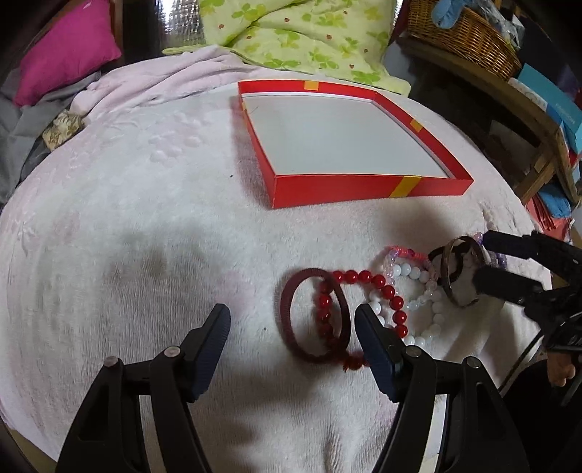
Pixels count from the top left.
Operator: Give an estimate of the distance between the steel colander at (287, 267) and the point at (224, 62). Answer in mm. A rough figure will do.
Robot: no steel colander visible
